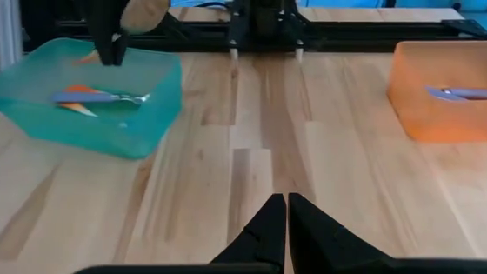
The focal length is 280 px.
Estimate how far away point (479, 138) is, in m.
0.336
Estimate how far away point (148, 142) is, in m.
0.317
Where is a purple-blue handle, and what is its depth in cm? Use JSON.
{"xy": [64, 96], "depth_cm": 36.9}
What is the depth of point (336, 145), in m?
0.338
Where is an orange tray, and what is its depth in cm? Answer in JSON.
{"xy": [439, 64], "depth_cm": 39.1}
